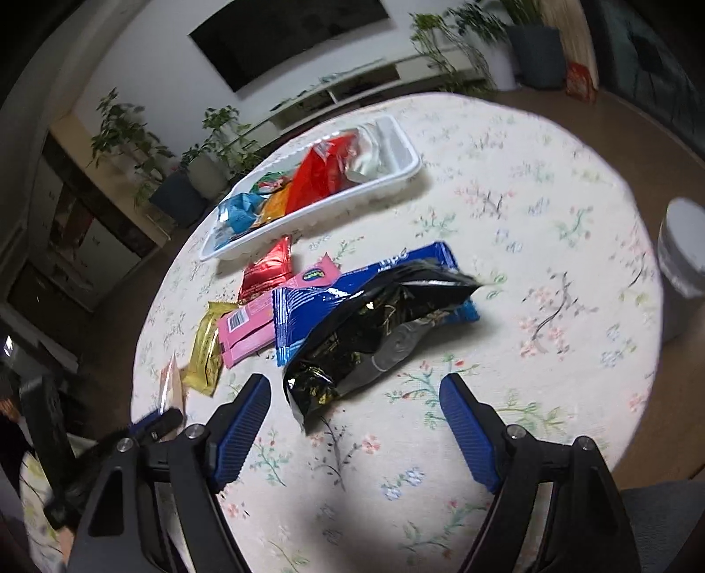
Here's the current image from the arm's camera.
How far away from the viewer does the point at (395,258) sit? Tell me briefly. Answer: It's 7.0 inches away.
Depth reading at the point at (335,170)? Tell me briefly. Answer: Depth: 9.2 inches.
which one closer to camera, the point at (360,418) or the point at (219,133)? Tell me briefly. Answer: Closer: the point at (360,418)
I want to know how far the point at (302,330) is from the point at (406,271). Tell me briefly. Answer: It's about 3.0 inches.
Taking depth into account, what's the distance between the point at (395,258) and the point at (356,523)? Tell me briefly. Answer: Best guess: 6.3 inches.
How far away does the point at (406,271) sit from the point where this was shot? Tell me briefly. Answer: Roughly 5.0 inches from the viewpoint.
